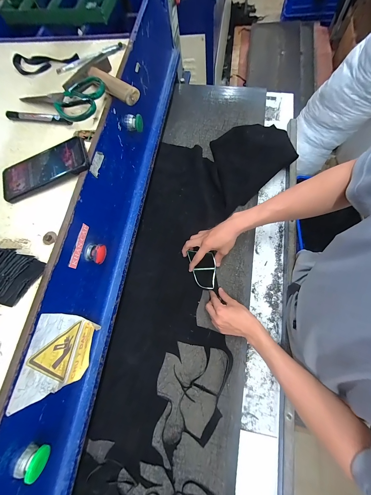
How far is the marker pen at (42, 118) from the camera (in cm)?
39.5
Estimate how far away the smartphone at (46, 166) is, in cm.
35.0
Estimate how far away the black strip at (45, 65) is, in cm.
45.1
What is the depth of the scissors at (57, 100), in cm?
39.1
